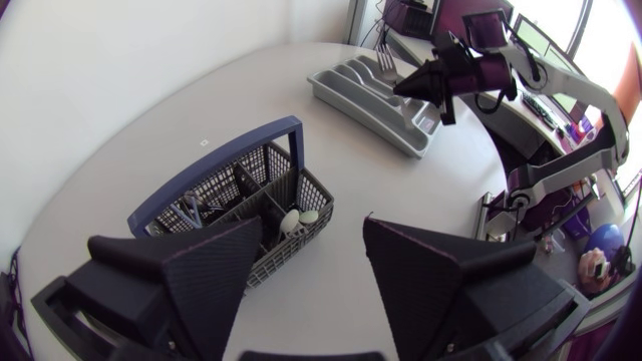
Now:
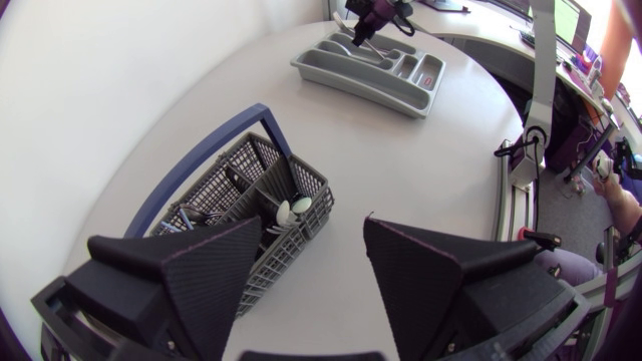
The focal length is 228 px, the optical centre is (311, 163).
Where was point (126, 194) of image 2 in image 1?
[117, 164]
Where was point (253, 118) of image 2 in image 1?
[286, 130]
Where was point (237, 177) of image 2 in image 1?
[244, 178]
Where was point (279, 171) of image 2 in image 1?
[287, 181]
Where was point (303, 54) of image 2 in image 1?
[320, 73]
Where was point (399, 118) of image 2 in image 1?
[396, 154]
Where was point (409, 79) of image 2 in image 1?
[413, 120]
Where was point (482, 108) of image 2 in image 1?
[471, 159]
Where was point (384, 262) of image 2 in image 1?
on the gripper
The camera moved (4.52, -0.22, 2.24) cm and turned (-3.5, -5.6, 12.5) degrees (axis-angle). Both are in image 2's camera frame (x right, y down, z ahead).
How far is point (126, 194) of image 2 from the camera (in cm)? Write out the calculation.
In image 1: (117, 164)
Lens distortion: too large to triangulate
Depth by eye ≈ 44.2 cm
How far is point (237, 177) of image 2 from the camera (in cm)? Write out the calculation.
In image 1: (244, 178)
Lens distortion: small
With the camera's turn undone = (244, 178) rotated by (3.5, 5.6, -12.5) degrees = (271, 175)
Shift in x = 271 - 237 = 34 px
Pixels from centre = 271 - 311 = -40 px
Depth = (focal length · move right - pixels from centre · move ahead) / shift = (228 · 4.52 - (-40) · 2.24) / 34 = (1030.56 - (-89.6)) / 34 = 1120.16 / 34 = 32.9 cm
